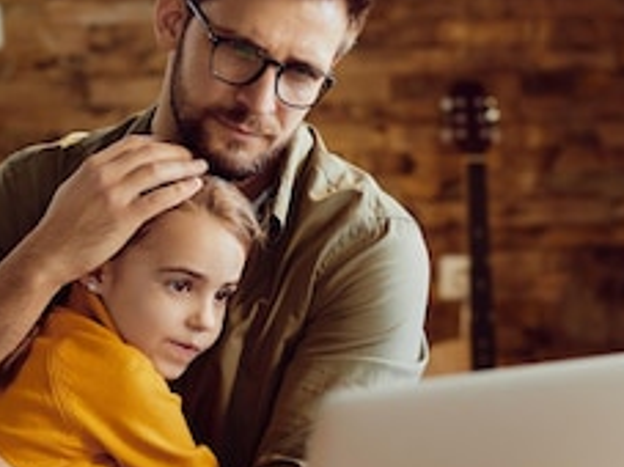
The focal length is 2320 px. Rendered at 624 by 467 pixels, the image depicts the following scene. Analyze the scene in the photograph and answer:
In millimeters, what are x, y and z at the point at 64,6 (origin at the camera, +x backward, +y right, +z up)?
(-5388, -573, 525)

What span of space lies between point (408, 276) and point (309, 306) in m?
0.11

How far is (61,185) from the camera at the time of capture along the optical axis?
2615 mm

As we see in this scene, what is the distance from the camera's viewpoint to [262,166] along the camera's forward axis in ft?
8.52

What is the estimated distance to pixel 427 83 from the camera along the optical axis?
17.8 feet

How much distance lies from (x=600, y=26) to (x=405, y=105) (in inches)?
19.7

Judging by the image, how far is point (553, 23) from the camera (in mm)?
5454

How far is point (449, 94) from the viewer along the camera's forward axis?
17.3 feet

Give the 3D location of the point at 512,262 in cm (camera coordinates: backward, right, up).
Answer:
(-547, 47, -7)

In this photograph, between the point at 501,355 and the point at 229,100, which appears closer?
the point at 229,100

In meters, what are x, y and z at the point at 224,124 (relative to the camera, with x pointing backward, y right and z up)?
(-2.55, -0.10, 0.12)

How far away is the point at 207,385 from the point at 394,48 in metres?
2.84

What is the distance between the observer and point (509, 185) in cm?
546

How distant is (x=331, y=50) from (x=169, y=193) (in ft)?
0.82

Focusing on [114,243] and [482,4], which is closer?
[114,243]

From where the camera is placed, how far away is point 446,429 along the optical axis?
1.56m

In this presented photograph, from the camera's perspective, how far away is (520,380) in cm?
157

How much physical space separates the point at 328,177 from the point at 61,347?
1.16 ft

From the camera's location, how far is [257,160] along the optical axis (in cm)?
258

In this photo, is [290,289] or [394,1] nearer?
[290,289]

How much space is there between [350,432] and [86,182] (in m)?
1.02
